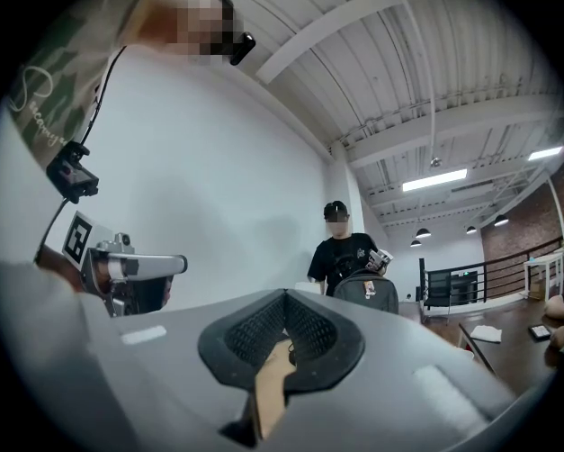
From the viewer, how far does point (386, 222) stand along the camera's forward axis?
4.047 meters

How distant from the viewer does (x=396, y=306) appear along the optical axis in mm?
443

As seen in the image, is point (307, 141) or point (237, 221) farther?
point (307, 141)

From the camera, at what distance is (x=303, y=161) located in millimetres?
1341

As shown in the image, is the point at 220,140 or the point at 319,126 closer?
the point at 220,140

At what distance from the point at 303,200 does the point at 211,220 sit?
82.1 cm

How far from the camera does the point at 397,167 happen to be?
2.031 metres

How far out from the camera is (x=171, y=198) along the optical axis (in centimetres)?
50.4

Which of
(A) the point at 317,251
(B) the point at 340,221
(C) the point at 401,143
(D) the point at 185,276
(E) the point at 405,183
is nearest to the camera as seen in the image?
(D) the point at 185,276

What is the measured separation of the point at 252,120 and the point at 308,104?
926mm

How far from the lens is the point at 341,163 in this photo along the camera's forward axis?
5.387 ft

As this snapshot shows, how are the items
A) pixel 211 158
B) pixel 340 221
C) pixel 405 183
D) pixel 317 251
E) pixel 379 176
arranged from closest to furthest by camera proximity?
1. pixel 211 158
2. pixel 340 221
3. pixel 317 251
4. pixel 405 183
5. pixel 379 176

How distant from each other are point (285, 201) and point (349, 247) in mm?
584

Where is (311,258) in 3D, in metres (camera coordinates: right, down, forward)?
(0.258, 0.288, 1.145)

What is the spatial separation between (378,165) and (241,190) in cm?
264.1

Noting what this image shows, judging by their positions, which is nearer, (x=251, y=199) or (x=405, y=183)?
(x=251, y=199)

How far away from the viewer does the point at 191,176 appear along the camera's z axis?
57.6 cm

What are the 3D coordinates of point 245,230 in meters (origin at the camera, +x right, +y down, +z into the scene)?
(-0.209, 0.028, 0.751)

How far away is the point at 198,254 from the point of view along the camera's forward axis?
0.558 metres

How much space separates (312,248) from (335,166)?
1.240 meters

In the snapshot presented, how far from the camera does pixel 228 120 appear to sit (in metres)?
0.760

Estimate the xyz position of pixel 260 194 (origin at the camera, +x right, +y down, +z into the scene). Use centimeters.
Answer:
(-14.3, -20.5, 87.1)

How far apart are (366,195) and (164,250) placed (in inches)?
154.29
